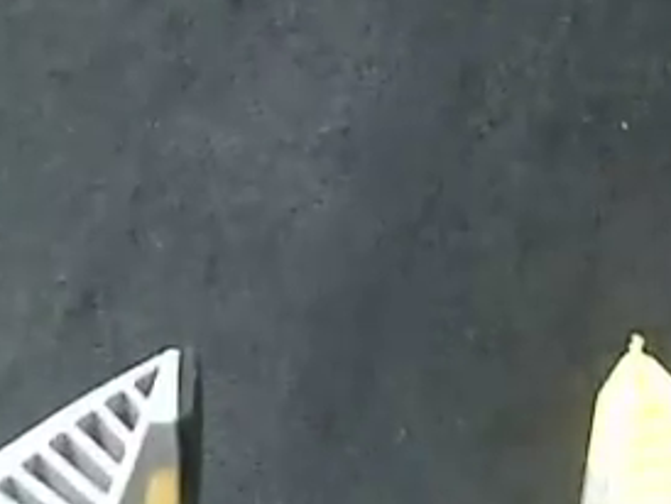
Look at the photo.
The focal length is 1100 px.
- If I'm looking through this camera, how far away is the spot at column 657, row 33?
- 19.1cm.
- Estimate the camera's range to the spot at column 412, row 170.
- 19.6cm.
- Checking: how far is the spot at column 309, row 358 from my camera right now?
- 19.1cm.
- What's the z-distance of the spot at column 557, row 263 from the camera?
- 18.5cm.
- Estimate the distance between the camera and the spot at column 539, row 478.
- 17.6cm.
